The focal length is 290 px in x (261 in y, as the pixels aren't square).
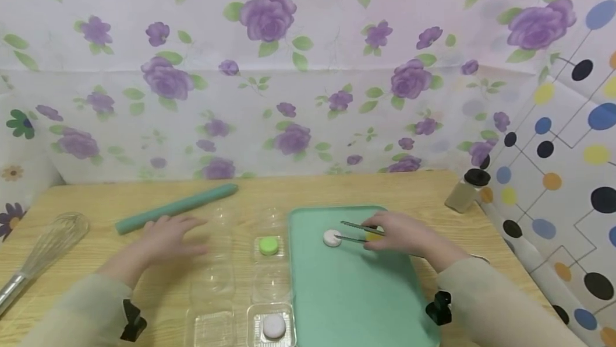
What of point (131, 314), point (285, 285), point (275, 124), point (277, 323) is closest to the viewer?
point (131, 314)

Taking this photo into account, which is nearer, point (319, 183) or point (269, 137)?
point (269, 137)

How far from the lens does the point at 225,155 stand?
0.652 meters

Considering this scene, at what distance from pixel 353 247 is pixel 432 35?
0.445m

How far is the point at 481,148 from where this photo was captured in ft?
2.209

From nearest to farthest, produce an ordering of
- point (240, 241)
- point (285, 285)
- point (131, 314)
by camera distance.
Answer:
point (131, 314) → point (285, 285) → point (240, 241)

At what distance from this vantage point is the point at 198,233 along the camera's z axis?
0.547m

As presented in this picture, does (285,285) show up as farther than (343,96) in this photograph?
No

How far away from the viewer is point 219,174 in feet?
2.253

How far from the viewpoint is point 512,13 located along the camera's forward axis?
20.70 inches

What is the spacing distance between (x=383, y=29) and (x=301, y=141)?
0.904 ft

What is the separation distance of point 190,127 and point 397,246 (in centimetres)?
47.0

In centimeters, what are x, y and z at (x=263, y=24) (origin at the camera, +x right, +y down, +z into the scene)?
(-7.3, -26.8, 47.3)

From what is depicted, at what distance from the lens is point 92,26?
433 mm

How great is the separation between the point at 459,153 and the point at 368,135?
0.242 m

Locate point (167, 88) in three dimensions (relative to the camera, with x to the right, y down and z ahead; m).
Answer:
(-0.262, -0.176, 0.523)

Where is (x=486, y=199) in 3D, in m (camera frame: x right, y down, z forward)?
(0.391, 0.065, 0.656)

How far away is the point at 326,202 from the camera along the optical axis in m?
0.658

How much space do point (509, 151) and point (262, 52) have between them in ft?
1.696

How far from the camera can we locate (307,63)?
1.732ft

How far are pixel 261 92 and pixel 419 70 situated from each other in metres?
0.304

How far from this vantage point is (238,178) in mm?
699
